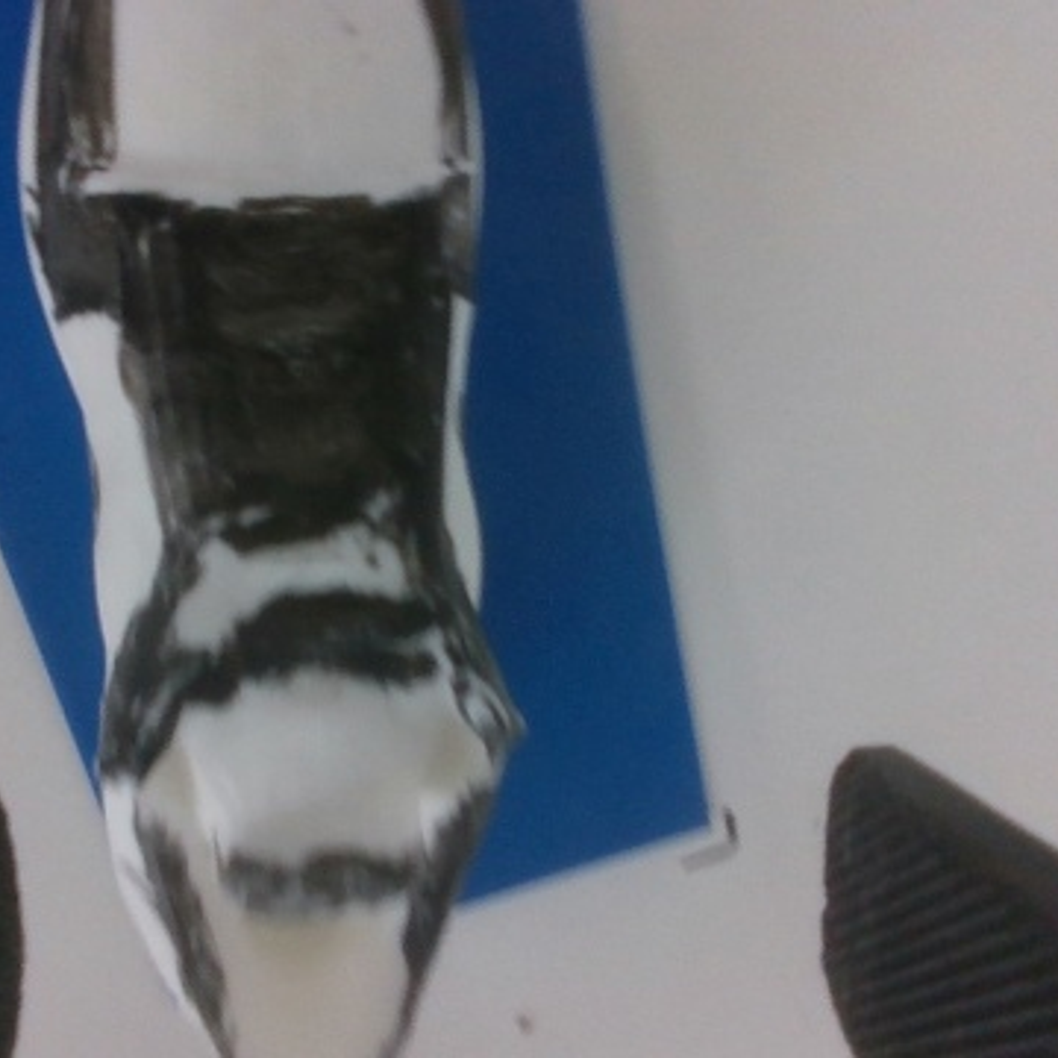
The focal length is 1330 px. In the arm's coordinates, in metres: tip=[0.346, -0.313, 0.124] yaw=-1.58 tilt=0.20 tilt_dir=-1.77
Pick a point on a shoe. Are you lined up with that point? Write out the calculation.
Shoe: pixel (283, 559)
Going straight down, the gripper lands at: (399, 723)
Offset right in the image ≈ -0.009 m
Offset up in the image ≈ 0.014 m
Image right, in the arm's axes = (cos(yaw), sin(yaw)) = (cos(-1.58), sin(-1.58)) = (-0.009, -1.000)
Image up, in the arm's axes = (-sin(yaw), cos(yaw)) = (1.000, -0.009)
Move = offset right × image right + offset up × image up = -0.009 × (-0.009, -1.000) + 0.014 × (1.000, -0.009) = (0.014, 0.009) m
New position = tip + move = (0.346, -0.313) + (0.014, 0.009) = (0.360, -0.304) m
Distance to move = √(0.014² + 0.009²) = 0.017 m
Lined up (within 0.02 m)? 0.017 < 0.02, so yes
